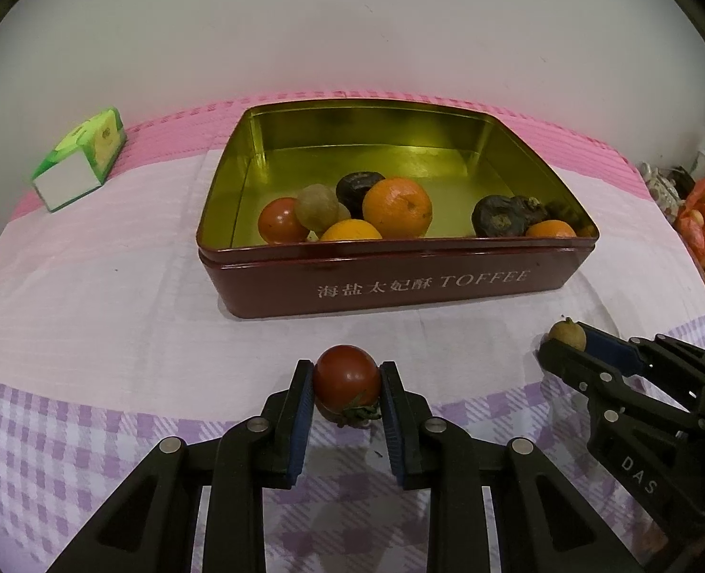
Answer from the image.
1. What's the depth to the tomato at (346,380), in cm? A rough figure will do. Answer in JSON.
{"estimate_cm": 10}
2. Could you estimate how far the cloth at (106,304) is from the camera, in cm? A rough figure will do. Answer in JSON.
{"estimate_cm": 14}
3. Next, the distance between the tomato at (346,380) and the cloth at (106,304). Answer in cm. A rough figure will do. Answer in JSON.
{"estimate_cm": 17}
4. At what distance from the camera does pixel (366,226) appear, in cm? A rough figure will do. Answer in JSON.
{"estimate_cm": 15}
5. Estimate the camera's range to pixel (119,182). Answer in cm. A rough figure will do. Answer in JSON.
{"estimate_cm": 22}
6. What depth does the camera see pixel (400,359) at, in cm? A rough figure will do. Answer in JSON.
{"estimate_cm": 14}
